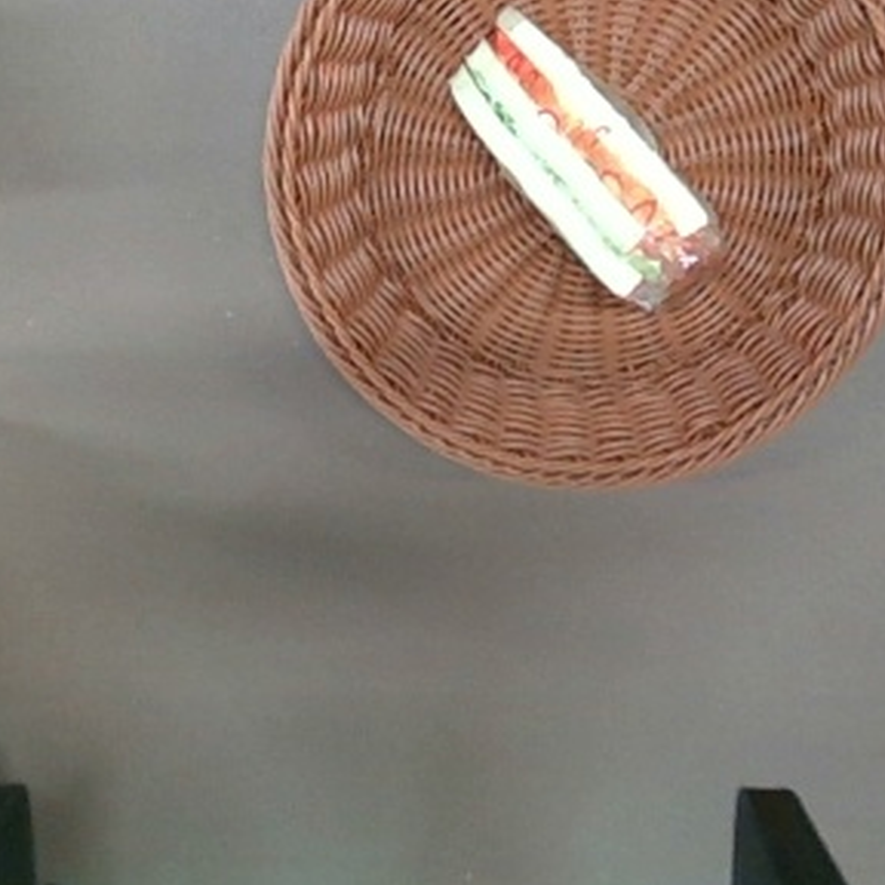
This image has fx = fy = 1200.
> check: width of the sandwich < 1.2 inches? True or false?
False
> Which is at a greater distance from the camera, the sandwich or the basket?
The basket
